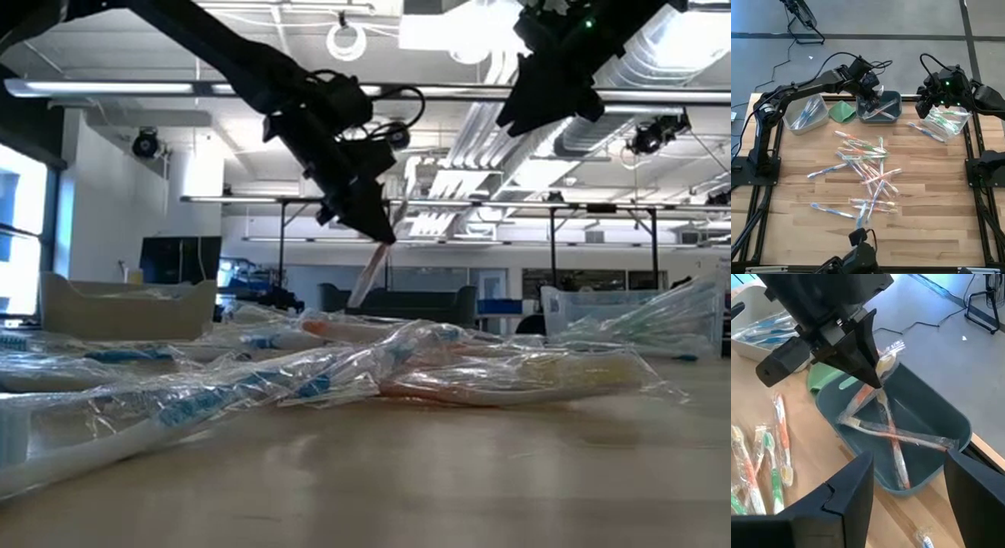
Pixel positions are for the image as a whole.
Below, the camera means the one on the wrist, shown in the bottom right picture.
Question: Compute the distance along the gripper's forward axis from the finger tips to the blue bin at pixel (935, 418). No need to be exact.
Answer: 265 mm

Question: left or right for the blue bin at pixel (935, 418)
Answer: right

